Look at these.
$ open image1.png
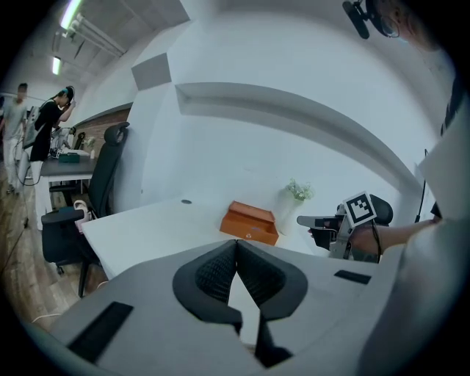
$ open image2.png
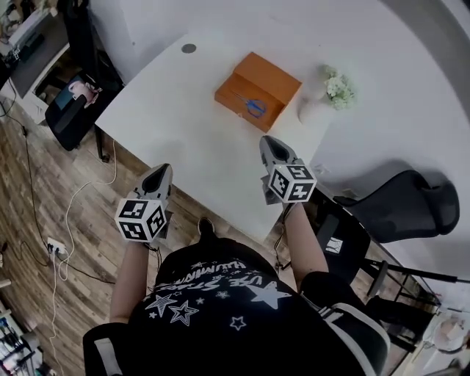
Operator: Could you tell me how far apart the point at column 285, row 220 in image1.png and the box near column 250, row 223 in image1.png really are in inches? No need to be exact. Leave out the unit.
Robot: 8
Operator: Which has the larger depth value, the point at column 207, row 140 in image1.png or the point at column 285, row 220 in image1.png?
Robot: point at column 207, row 140 in image1.png
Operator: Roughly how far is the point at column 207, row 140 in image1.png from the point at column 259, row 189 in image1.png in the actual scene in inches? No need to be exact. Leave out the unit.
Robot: 19
